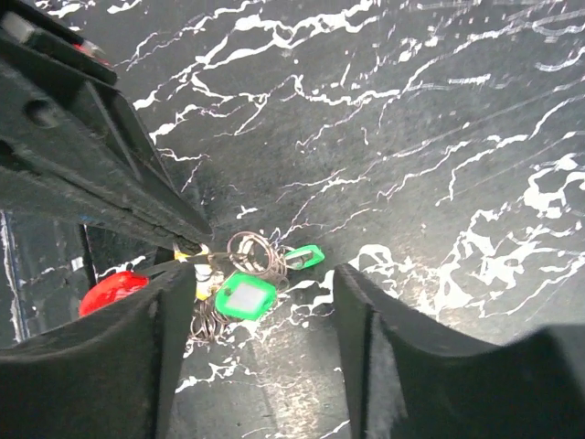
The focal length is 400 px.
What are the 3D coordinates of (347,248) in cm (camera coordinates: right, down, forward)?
(3.8, 2.0, 27.3)

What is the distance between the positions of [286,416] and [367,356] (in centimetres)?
19.4

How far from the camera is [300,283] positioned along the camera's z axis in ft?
0.898

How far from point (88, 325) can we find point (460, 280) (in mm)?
228

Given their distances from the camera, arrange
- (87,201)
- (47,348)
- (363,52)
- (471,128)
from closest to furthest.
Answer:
(47,348) < (87,201) < (471,128) < (363,52)

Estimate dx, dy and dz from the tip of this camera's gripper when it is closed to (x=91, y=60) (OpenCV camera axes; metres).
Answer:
(-0.070, -0.083, 0.009)

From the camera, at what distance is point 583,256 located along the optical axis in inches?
9.62

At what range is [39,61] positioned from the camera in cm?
13.2

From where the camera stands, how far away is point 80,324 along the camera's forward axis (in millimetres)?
86

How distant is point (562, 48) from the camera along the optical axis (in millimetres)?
273

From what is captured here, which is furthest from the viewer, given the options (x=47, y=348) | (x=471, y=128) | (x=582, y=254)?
(x=471, y=128)

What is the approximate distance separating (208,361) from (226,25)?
0.880 feet

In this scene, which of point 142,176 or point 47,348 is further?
point 142,176

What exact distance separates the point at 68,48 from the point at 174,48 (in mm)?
210

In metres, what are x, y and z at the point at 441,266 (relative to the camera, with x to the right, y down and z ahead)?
(0.097, 0.031, 0.259)

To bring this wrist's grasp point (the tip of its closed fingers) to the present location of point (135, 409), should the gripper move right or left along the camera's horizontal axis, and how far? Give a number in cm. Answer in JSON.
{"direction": "left", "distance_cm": 2.3}

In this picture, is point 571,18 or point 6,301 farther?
point 6,301

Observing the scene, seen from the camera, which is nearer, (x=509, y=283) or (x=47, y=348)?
(x=47, y=348)

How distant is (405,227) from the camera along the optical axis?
26.8 centimetres

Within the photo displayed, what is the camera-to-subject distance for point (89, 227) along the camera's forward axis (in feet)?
1.035

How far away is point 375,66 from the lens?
297mm

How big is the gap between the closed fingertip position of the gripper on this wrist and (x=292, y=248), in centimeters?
13.1

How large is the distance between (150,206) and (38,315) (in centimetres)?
23.7

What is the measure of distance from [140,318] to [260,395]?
199 millimetres

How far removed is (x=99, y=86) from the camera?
162 mm

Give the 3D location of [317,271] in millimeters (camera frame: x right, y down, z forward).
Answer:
(17, 36, 274)

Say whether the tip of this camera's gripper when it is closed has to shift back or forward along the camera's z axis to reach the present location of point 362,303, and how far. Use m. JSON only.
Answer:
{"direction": "back", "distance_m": 0.050}
